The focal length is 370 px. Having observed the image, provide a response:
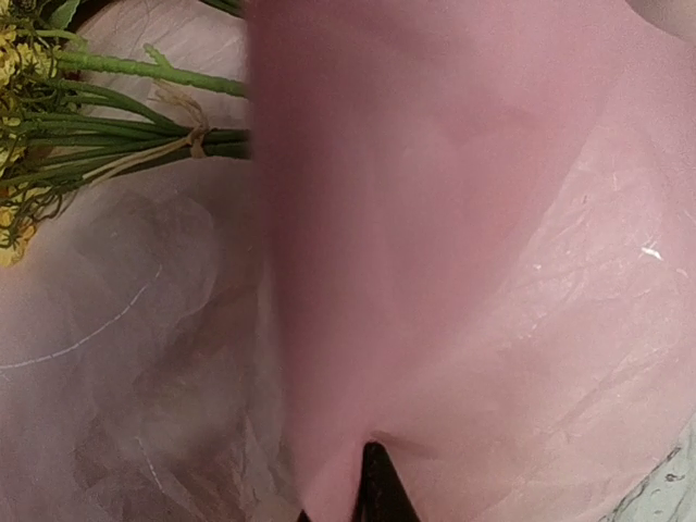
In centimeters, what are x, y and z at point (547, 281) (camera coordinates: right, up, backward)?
(5.8, -0.4, -10.1)

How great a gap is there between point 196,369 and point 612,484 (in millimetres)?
142

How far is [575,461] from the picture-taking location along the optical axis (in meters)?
0.09

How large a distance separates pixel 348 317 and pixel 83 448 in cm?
11.2

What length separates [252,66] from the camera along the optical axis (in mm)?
119

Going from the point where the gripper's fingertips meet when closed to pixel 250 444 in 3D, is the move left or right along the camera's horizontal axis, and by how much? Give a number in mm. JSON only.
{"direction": "left", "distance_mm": 32}

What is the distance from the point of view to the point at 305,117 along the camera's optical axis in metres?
0.11

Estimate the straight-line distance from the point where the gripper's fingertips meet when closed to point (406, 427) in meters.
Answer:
0.02

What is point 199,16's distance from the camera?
129 mm

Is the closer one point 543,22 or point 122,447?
point 122,447

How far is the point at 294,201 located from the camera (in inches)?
4.28

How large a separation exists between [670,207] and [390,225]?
112mm

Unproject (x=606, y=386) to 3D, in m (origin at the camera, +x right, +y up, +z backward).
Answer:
(0.079, -0.037, -0.093)

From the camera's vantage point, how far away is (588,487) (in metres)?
0.09

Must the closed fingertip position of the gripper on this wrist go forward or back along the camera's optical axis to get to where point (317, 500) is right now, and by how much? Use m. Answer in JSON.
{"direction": "back", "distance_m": 0.028}

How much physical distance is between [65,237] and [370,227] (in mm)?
120

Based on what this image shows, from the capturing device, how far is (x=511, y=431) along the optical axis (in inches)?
3.60

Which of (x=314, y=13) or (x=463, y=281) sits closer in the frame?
(x=463, y=281)

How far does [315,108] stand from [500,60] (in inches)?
2.87

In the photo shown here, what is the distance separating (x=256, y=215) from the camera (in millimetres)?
109

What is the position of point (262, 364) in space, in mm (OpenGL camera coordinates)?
(-27, -28, -102)

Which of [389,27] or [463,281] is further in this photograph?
[389,27]

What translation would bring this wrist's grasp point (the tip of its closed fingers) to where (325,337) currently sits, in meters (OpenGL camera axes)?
(-0.009, 0.034, -0.007)

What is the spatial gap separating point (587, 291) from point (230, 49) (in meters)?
0.16

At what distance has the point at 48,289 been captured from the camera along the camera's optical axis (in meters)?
0.11
